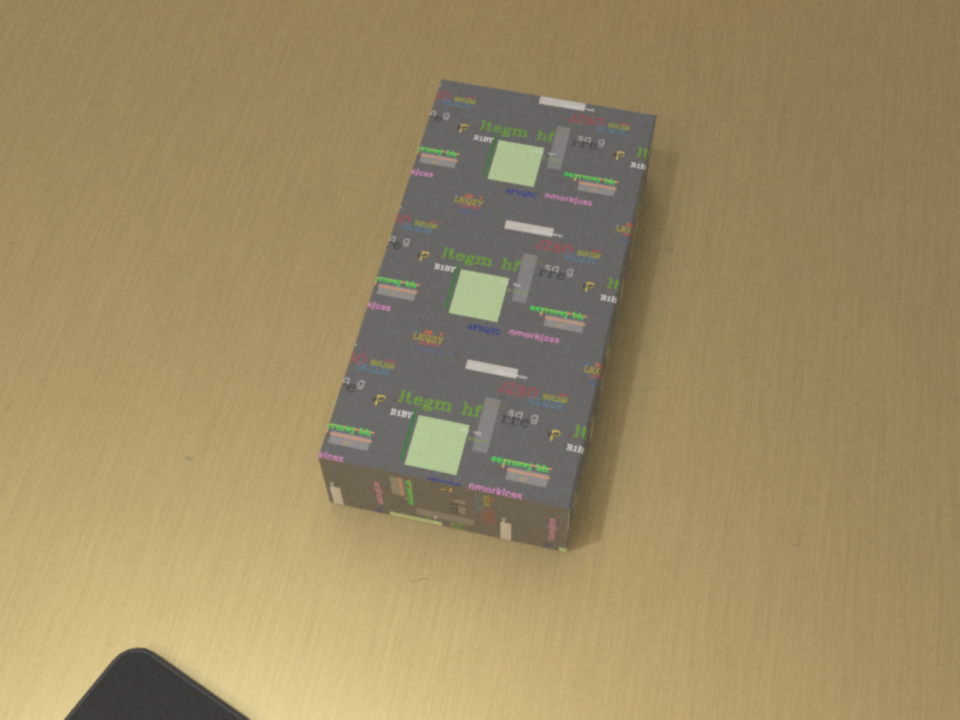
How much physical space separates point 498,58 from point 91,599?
29.3cm

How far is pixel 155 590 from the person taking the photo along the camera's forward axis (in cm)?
48.8

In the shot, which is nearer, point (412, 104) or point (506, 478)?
point (506, 478)

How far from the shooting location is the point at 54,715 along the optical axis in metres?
0.466

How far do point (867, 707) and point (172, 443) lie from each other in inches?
10.53

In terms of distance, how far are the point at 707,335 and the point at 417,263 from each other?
11.9 cm

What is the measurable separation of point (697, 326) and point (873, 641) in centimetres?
13.8

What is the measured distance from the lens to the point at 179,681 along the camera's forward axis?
0.463m

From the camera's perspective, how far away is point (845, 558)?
1.609ft

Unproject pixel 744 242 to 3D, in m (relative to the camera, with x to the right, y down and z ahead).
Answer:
(0.108, -0.048, 0.560)

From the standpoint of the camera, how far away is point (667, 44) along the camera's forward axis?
61.5cm

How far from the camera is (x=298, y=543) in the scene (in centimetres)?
49.7

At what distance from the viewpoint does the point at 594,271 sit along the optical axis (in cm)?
50.8

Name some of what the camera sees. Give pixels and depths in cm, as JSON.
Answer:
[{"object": "box", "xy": [492, 316], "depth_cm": 49.8}]

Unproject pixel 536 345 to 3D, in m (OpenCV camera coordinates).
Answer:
(0.020, -0.005, 0.492)

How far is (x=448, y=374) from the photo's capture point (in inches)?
19.15

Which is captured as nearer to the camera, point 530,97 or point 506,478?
point 506,478

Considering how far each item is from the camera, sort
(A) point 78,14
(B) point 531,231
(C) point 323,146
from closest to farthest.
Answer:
(B) point 531,231 → (C) point 323,146 → (A) point 78,14
